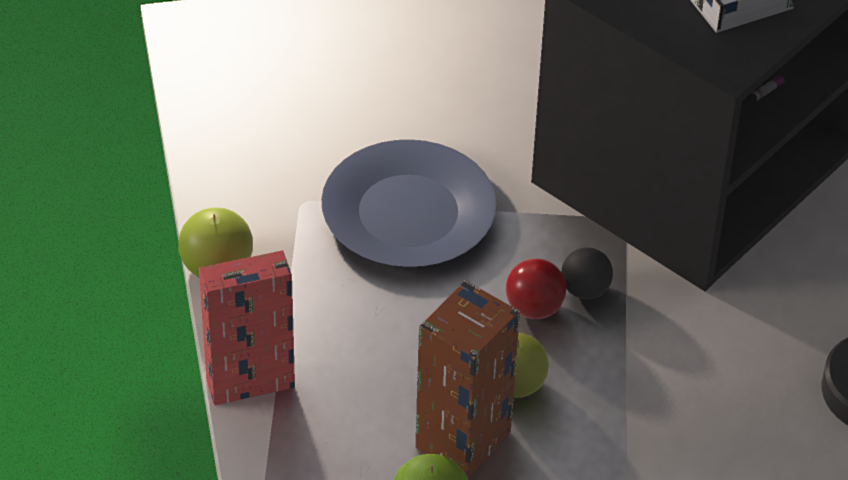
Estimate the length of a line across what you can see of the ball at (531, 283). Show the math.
Real size ≈ 6.5 cm
Endpoints: (515, 267), (557, 309)
Apparent size = √((557 - 515)² + (309 - 267)²) = 59 px
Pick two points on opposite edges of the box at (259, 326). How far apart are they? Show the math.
Real size ≈ 9.5 cm
Endpoints: (203, 331), (292, 324)
Apparent size = √((292 - 203)² + (331 - 324)²) = 89 px
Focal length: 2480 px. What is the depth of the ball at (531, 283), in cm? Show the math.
Depth = focal length × real size / apparent size = 2480 × 6.5 / 59 = 273.2 cm
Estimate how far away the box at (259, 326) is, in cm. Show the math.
Depth = focal length × real size / apparent size = 2480 × 9.5 / 89 = 264.7 cm
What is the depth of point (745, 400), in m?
2.656
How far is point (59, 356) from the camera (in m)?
3.774
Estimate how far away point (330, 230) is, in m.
2.784
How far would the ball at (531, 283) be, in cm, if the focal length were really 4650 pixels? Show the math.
Depth = focal length × real size / apparent size = 4650 × 6.5 / 59 = 512.3 cm
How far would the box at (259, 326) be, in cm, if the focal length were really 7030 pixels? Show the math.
Depth = focal length × real size / apparent size = 7030 × 9.5 / 89 = 750.4 cm
